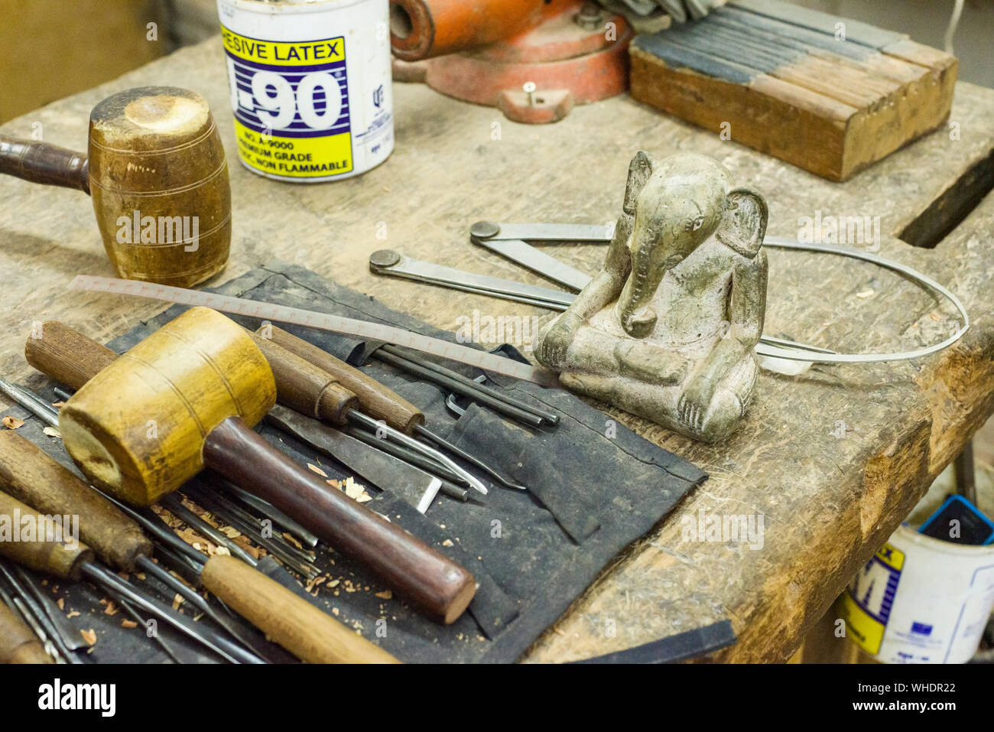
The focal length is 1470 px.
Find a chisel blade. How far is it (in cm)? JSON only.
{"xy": [358, 457], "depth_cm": 84.0}
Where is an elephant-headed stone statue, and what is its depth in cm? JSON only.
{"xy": [672, 301], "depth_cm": 86.7}
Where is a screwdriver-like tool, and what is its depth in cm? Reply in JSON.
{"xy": [378, 403], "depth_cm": 85.8}
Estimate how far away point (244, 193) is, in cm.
112.0
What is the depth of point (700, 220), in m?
0.814
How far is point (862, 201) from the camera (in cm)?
109.1
